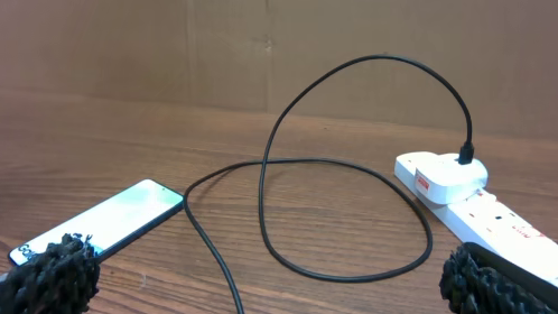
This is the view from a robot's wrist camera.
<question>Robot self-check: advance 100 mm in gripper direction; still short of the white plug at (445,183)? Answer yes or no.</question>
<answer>Yes.</answer>
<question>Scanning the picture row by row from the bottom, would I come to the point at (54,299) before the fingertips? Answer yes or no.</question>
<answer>Yes.</answer>
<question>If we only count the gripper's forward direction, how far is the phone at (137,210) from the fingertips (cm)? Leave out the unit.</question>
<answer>24.7</answer>
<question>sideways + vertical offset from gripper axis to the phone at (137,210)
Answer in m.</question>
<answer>left 0.155, then down 0.175</answer>
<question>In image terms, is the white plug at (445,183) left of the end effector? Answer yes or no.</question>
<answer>No.</answer>
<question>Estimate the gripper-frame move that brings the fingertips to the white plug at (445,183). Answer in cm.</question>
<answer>right 16.6, then down 13.3, then forward 23.8</answer>
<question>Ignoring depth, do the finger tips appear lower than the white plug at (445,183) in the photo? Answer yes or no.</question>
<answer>Yes.</answer>
